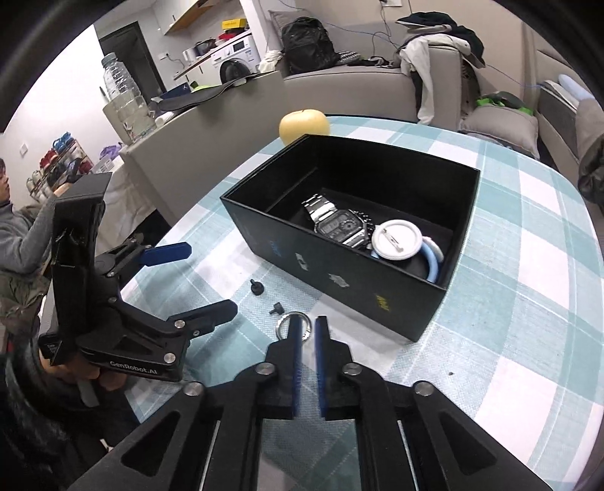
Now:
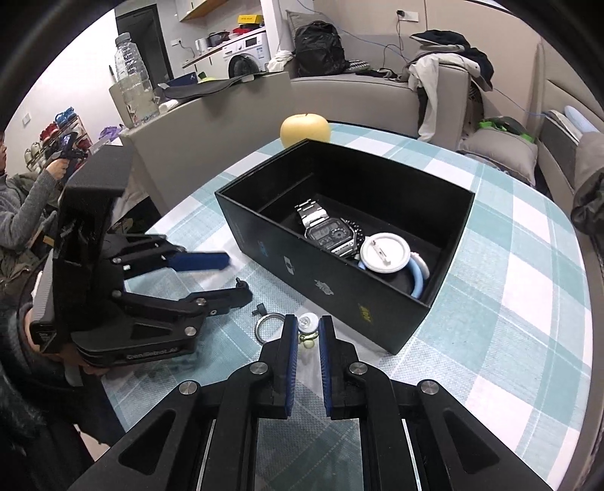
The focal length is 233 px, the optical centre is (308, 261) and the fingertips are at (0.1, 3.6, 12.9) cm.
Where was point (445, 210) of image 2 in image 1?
[452, 191]
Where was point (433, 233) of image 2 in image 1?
[443, 216]
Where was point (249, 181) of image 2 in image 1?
[253, 182]
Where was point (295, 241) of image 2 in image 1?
[305, 236]
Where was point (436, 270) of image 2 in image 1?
[449, 253]
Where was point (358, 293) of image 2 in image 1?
[373, 283]
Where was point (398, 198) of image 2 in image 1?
[404, 183]
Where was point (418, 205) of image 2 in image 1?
[425, 188]
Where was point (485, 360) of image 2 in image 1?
[507, 339]
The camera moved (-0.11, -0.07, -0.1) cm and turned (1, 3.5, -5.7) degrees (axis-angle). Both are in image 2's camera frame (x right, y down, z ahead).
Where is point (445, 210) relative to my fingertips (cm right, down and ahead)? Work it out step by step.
Same point in image 1: (452, 191)
Lens distortion: too large to triangulate
Estimated depth ~ 16.7 cm
Right of the camera ~ 11.4 cm
Down from the camera ~ -4.2 cm
Offset = (right, down, depth) - fingertips = (11.4, -4.2, 16.7) - (0.1, 3.6, 12.9) = (11.3, -7.8, 3.8) cm
Between the fingers? no
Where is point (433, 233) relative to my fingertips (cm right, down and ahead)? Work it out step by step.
Same point in image 1: (443, 216)
Lens distortion: too large to triangulate
Estimated depth ~ 19.1 cm
Right of the camera ~ 11.5 cm
Down from the camera ~ -2.5 cm
Offset = (right, down, depth) - fingertips = (11.5, -2.5, 19.1) - (0.1, 3.6, 12.9) = (11.4, -6.1, 6.2) cm
Between the fingers? no
